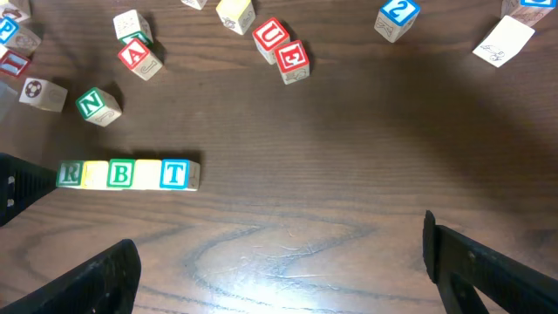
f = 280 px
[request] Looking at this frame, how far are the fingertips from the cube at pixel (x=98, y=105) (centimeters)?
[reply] The gap is 30.7 cm.
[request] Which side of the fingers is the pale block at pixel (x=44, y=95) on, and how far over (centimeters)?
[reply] It comes to 27.2 cm to the left.
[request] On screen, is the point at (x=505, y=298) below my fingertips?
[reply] Yes.
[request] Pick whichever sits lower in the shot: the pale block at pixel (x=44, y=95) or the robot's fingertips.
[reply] The robot's fingertips are lower in the shot.
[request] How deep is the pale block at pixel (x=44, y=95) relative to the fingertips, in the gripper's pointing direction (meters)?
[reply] Roughly 0.252 m ahead of the tips.
